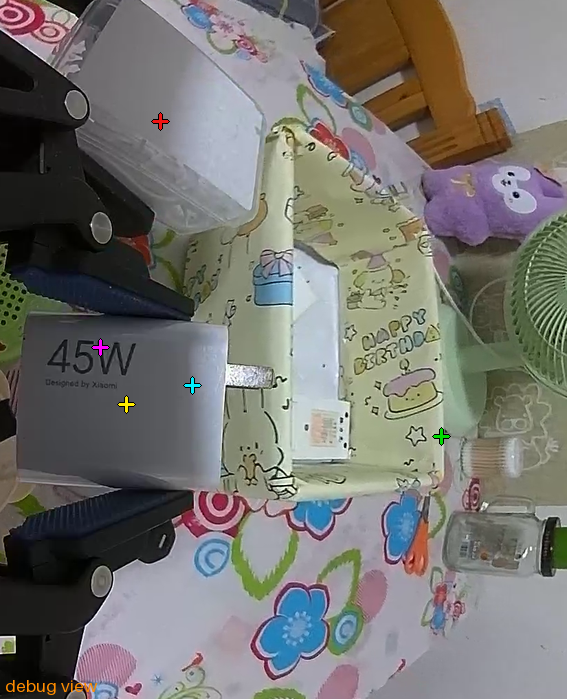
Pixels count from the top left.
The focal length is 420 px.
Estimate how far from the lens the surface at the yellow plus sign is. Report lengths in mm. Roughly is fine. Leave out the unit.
101
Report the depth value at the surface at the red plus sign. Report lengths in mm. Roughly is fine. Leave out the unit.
104
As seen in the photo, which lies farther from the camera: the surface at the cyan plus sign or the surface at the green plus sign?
surface at the green plus sign
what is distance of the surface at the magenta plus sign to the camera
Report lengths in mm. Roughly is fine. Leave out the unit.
100
